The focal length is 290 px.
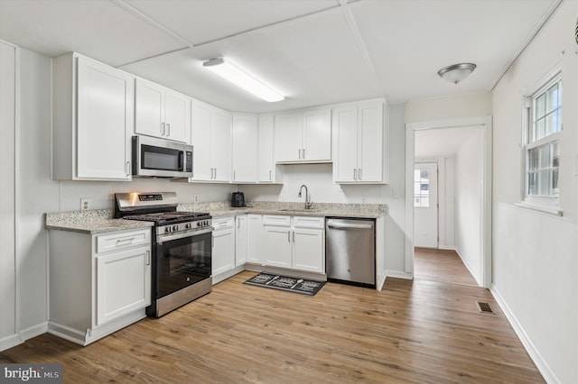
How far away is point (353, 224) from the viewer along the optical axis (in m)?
3.64

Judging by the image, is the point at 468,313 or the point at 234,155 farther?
the point at 234,155

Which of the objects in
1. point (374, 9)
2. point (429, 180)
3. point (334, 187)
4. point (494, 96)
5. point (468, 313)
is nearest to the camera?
point (374, 9)

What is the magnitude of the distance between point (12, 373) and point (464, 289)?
4353 millimetres

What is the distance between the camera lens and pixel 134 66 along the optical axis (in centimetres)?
281

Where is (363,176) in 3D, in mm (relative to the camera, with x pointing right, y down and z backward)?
(993, -211, -3928)

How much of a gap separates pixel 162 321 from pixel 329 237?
6.86ft

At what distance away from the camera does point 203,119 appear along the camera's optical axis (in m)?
3.94

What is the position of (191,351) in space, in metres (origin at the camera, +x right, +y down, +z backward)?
(-0.75, 1.22, -2.26)

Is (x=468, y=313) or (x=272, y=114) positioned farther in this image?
(x=272, y=114)

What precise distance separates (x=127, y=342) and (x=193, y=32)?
2.50m

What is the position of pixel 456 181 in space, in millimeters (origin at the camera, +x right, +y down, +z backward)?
(3532, -219, -6211)

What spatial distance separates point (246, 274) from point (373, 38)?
3.33m

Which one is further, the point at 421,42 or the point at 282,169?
the point at 282,169

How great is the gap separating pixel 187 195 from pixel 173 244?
1.21 meters

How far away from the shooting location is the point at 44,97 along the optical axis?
2600mm

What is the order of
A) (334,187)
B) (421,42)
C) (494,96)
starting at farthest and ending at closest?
(334,187), (494,96), (421,42)

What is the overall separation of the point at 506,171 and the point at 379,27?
6.66 ft

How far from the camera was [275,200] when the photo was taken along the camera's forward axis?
15.9 ft

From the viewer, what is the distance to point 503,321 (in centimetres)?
277

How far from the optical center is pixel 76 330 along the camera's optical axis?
95.1 inches

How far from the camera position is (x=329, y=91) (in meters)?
3.54

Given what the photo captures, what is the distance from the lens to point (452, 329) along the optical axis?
2604mm
